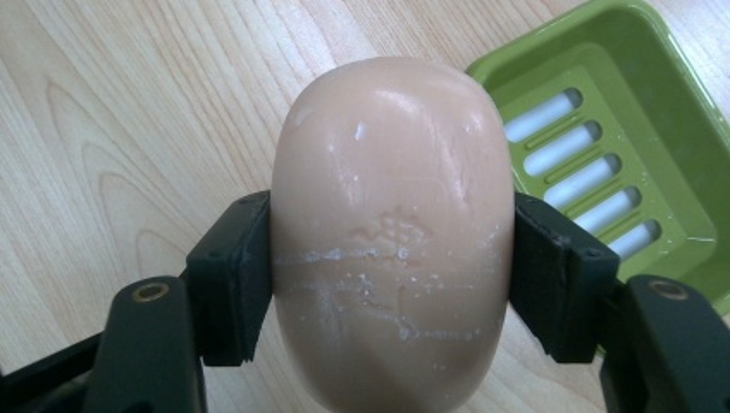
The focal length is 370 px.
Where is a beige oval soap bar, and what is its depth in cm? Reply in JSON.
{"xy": [393, 195], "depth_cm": 7.8}
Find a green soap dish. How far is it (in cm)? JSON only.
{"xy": [617, 129], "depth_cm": 16.8}
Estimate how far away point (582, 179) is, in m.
0.17
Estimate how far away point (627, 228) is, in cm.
16.7
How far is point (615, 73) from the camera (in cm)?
16.2
